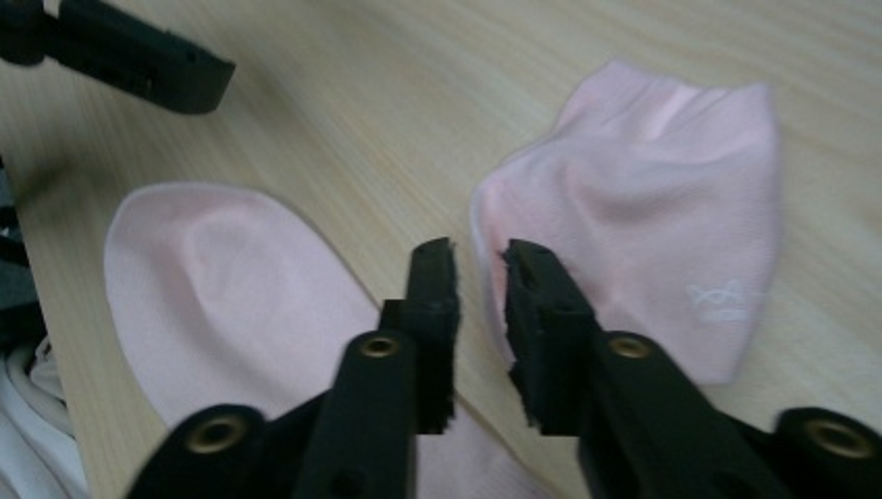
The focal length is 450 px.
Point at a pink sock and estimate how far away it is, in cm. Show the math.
Position in the image: (637, 192)
Opposite edges: (482, 184), (777, 243)
Span in pixels = √((777 − 482)² + (243 − 184)²) = 301 px
Real span ≈ 8.4 cm
Distance = focal length × real span ÷ span in pixels = 450 × 8.4 ÷ 301 = 12.6 cm
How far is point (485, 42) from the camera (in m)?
0.191
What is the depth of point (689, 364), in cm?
10.2
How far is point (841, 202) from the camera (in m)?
0.134
